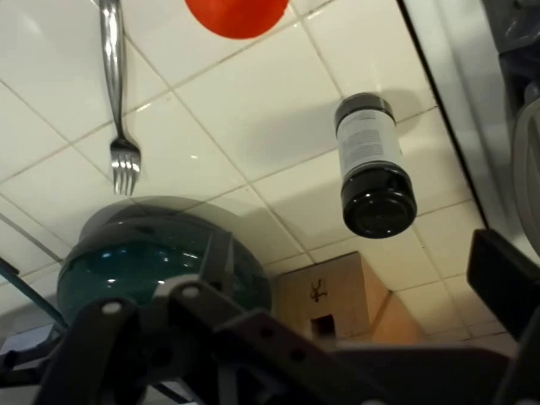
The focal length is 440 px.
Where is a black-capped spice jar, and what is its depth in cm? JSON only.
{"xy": [376, 193], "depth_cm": 25.9}
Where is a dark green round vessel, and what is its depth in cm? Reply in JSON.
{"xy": [140, 250], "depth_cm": 38.9}
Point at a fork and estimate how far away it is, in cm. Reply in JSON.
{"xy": [124, 151], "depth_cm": 37.6}
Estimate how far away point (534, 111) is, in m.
0.259
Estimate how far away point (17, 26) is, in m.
0.312
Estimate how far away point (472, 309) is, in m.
0.525
